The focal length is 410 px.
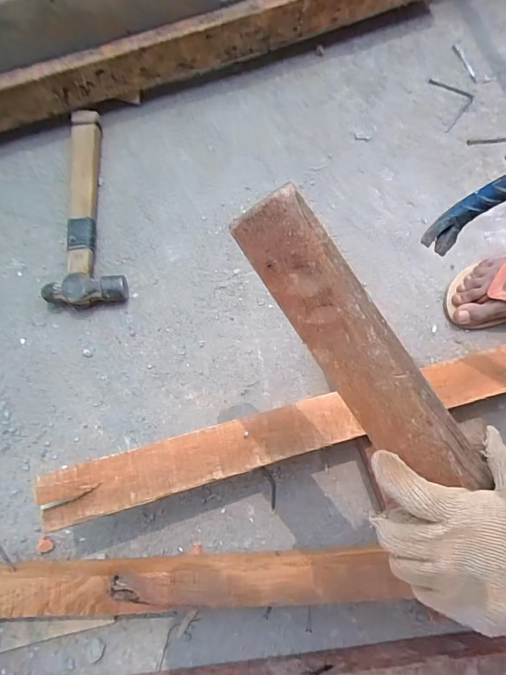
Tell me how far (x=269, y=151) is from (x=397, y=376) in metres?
0.483

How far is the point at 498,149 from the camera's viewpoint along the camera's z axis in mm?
648

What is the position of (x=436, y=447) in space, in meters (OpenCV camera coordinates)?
(0.123, 0.074, 0.273)

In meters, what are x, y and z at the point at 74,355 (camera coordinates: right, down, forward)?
(-0.244, 0.024, 0.553)

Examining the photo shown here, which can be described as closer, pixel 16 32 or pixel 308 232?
pixel 308 232

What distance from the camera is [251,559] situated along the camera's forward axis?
454 mm

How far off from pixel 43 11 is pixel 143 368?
1.562 feet

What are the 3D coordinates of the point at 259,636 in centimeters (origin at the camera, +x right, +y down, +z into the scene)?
(0.7, 36.1, 49.0)

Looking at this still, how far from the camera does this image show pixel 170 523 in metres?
0.516

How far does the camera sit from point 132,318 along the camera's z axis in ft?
1.862

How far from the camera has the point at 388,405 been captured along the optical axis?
27.7 centimetres

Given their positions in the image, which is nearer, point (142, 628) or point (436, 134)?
point (142, 628)

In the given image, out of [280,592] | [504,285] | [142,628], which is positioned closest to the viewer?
[280,592]

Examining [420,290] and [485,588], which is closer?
[485,588]

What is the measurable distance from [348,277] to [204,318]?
1.081 feet

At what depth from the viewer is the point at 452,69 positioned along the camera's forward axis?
0.674 meters

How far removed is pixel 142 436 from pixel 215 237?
0.301 metres

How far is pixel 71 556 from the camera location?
1.639 feet

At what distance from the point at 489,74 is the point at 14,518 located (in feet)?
3.221

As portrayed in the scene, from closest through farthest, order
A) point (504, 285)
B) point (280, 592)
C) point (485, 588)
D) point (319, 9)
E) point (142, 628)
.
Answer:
point (485, 588) < point (280, 592) < point (142, 628) < point (504, 285) < point (319, 9)

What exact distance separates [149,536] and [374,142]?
0.658 m

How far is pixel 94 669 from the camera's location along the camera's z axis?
0.479m

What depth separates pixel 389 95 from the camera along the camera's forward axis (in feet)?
2.159
